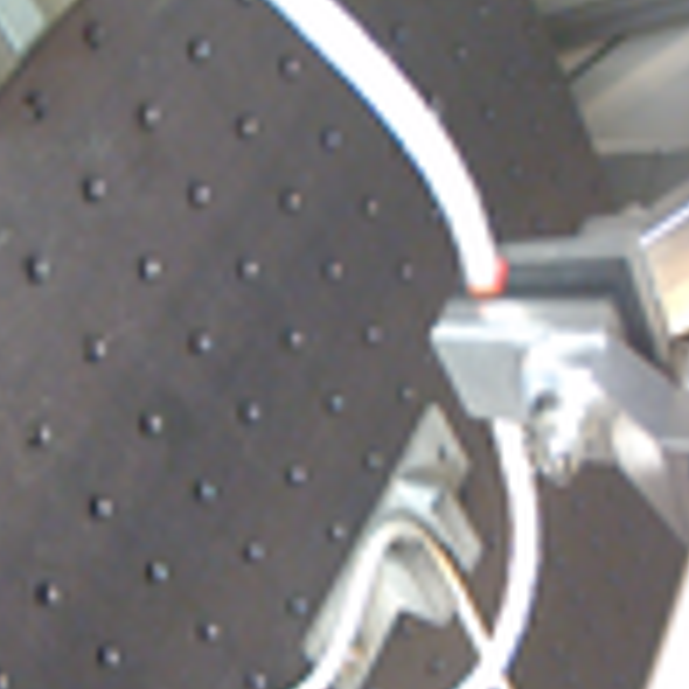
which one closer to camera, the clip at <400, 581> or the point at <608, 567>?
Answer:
the clip at <400, 581>
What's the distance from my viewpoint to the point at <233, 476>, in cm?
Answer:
23.8 cm
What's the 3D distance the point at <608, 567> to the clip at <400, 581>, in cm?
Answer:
17.8 cm
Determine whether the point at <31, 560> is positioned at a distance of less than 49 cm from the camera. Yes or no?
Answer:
yes
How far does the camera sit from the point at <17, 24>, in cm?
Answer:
16.3 cm
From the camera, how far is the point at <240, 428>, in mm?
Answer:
239 mm
